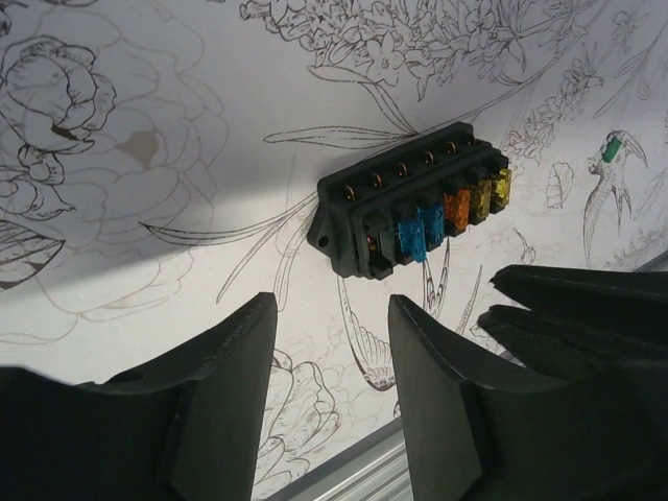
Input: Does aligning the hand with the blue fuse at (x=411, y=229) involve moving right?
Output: Yes.
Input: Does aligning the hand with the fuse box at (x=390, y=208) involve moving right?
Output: Yes.
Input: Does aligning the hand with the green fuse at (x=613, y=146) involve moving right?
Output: Yes.
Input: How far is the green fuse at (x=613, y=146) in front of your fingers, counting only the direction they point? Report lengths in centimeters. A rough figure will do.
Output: 19 centimeters from the fingertips.
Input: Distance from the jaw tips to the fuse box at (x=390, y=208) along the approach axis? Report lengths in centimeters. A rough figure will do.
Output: 5 centimeters forward.
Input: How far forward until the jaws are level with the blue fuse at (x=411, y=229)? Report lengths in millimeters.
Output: 40 millimeters more.
